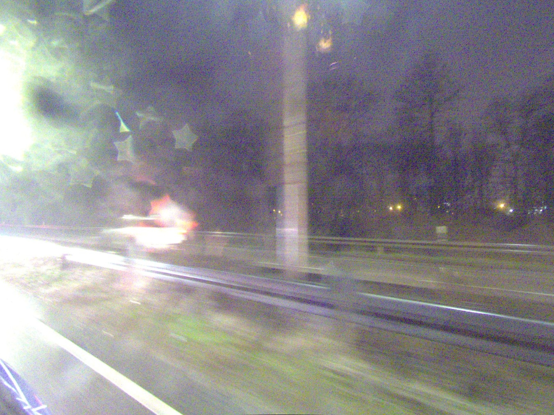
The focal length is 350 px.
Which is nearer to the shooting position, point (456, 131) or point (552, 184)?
point (552, 184)

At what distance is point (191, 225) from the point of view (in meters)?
12.3

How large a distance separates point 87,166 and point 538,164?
8412cm

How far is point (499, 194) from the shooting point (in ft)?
119

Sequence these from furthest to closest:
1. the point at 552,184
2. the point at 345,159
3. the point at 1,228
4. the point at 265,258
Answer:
the point at 1,228 > the point at 345,159 > the point at 552,184 > the point at 265,258

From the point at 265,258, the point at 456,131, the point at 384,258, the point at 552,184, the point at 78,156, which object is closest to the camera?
the point at 384,258

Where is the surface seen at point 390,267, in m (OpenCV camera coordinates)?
(3.71, 1.92, 11.19)

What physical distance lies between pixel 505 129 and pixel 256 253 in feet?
115

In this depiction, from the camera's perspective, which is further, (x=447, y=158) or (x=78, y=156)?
(x=78, y=156)

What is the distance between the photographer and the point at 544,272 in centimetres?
990

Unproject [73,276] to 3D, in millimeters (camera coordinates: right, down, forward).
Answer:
(-5044, 1671, 8726)

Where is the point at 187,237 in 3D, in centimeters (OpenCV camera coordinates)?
(-311, 103, 1212)

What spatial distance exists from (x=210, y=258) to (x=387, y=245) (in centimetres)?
710

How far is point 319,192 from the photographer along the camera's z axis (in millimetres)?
21864

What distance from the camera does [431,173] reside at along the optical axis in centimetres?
4187

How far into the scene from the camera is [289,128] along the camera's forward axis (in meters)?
4.15

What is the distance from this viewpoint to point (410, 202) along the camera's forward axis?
1857 centimetres

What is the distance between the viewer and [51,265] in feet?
31.4

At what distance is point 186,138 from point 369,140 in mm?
35876

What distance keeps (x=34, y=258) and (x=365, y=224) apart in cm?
1449

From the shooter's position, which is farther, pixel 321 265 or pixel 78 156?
pixel 78 156

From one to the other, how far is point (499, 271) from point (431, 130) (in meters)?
27.5

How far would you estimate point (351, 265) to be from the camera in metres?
12.0
